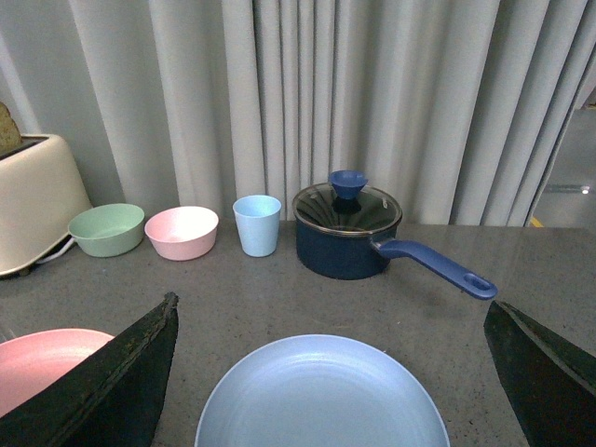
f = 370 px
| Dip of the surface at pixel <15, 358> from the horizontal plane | 40° |
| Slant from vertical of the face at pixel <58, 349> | 51° |
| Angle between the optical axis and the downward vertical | 61° |
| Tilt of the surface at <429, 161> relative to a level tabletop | 88° |
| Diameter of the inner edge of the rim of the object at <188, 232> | 10.9 cm |
